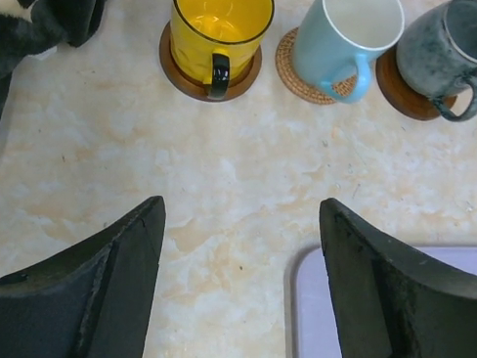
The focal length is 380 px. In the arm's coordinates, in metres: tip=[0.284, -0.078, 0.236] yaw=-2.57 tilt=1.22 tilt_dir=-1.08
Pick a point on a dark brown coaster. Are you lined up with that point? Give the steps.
Dark brown coaster: pixel (195, 89)
Spot straight below the gripper: (192, 257)
Error right in the image ≈ -0.007 m
Error up in the image ≈ 0.164 m
Image right, in the arm's axes = (cos(yaw), sin(yaw)) = (cos(-2.57), sin(-2.57)) = (-0.841, -0.541)
Image up, in the arm's axes = (-sin(yaw), cos(yaw)) = (0.541, -0.841)
Move = error right × image right + error up × image up = -0.007 × (-0.841, -0.541) + 0.164 × (0.541, -0.841) = (0.095, -0.134) m
New position = tip + move = (0.284, -0.078) + (0.095, -0.134) = (0.379, -0.212) m
Length of the move = √(0.095² + (-0.134)²) = 0.164 m
Lined up (within 0.02 m)? 0.164 ≥ 0.02, so no
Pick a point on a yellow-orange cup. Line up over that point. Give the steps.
Yellow-orange cup: pixel (223, 4)
Spot straight below the gripper: (192, 257)
Error right in the image ≈ 0.014 m
Error up in the image ≈ 0.244 m
Image right, in the arm's axes = (cos(yaw), sin(yaw)) = (cos(-2.57), sin(-2.57)) = (-0.841, -0.541)
Image up, in the arm's axes = (-sin(yaw), cos(yaw)) = (0.541, -0.841)
Move = error right × image right + error up × image up = 0.014 × (-0.841, -0.541) + 0.244 × (0.541, -0.841) = (0.120, -0.213) m
New position = tip + move = (0.284, -0.078) + (0.120, -0.213) = (0.404, -0.291) m
Length of the move = √(0.120² + (-0.213)²) = 0.244 m
Lined up before the move (within 0.02 m)? 0.244 ≥ 0.02, so no
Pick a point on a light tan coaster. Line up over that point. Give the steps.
Light tan coaster: pixel (288, 75)
Spot straight below the gripper: (192, 257)
Error right in the image ≈ 0.096 m
Error up in the image ≈ 0.197 m
Image right, in the arm's axes = (cos(yaw), sin(yaw)) = (cos(-2.57), sin(-2.57)) = (-0.841, -0.541)
Image up, in the arm's axes = (-sin(yaw), cos(yaw)) = (0.541, -0.841)
Move = error right × image right + error up × image up = 0.096 × (-0.841, -0.541) + 0.197 × (0.541, -0.841) = (0.026, -0.218) m
New position = tip + move = (0.284, -0.078) + (0.026, -0.218) = (0.310, -0.296) m
Length of the move = √(0.026² + (-0.218)²) = 0.220 m
Lined up before the move (within 0.02 m)? 0.220 ≥ 0.02, so no
